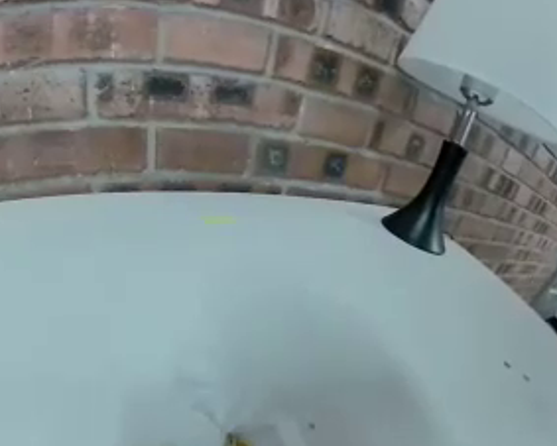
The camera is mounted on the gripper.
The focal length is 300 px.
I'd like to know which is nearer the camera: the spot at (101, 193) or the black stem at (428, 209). the spot at (101, 193)
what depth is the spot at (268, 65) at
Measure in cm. around 35.2cm
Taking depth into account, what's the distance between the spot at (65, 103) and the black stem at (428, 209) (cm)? around 43.9cm
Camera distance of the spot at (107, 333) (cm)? around 13.6cm
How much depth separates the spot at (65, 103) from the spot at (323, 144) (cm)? around 17.7cm
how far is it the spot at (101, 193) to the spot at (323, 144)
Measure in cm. around 29.5cm
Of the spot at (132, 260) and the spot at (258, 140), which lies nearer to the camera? the spot at (132, 260)
